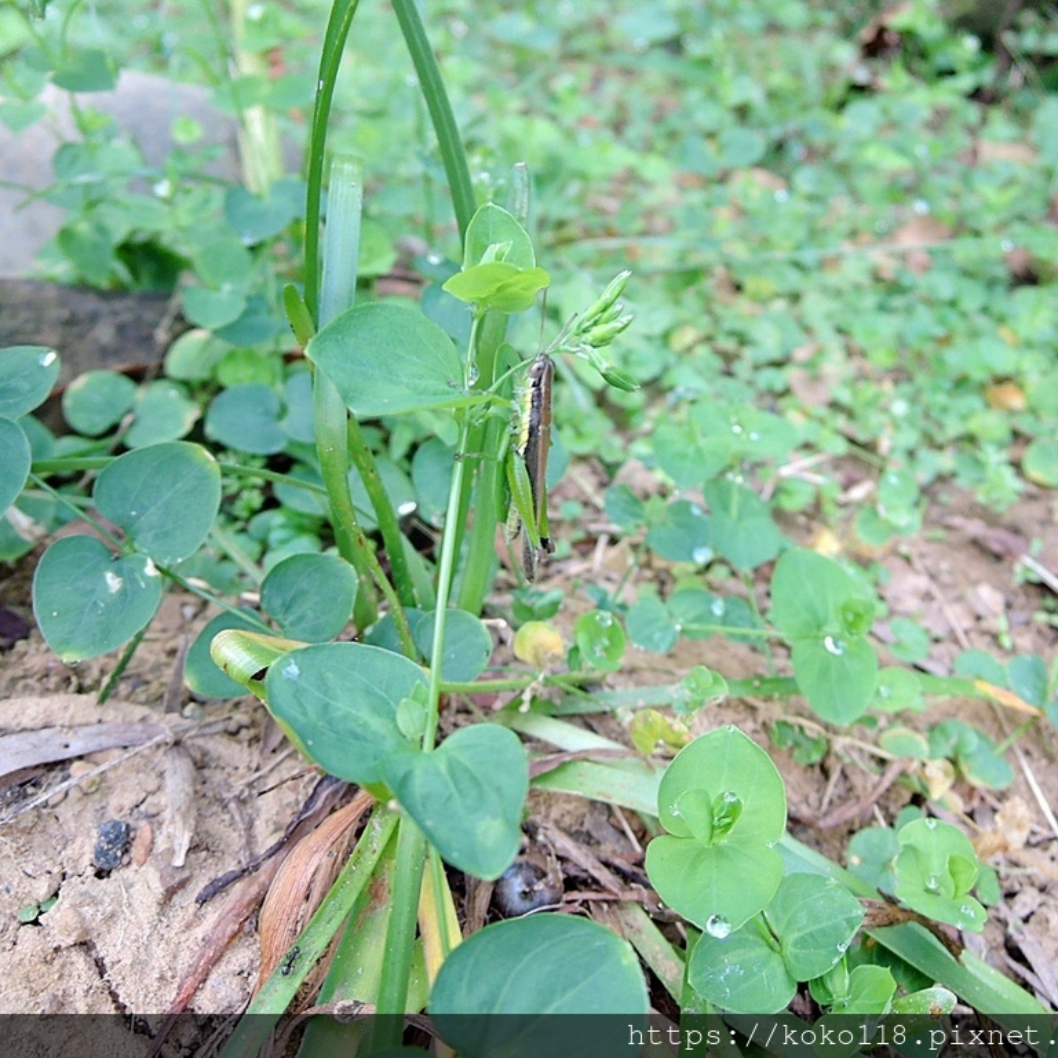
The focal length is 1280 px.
The plant stem at (x=400, y=934) appears at a camera distance of 17 centimetres.
When the round green leaf at (x=537, y=988) and the dry brown leaf at (x=18, y=762) are compared by camera distance, the farther is the dry brown leaf.
The estimate for the length of the green grasshopper is 3 centimetres.
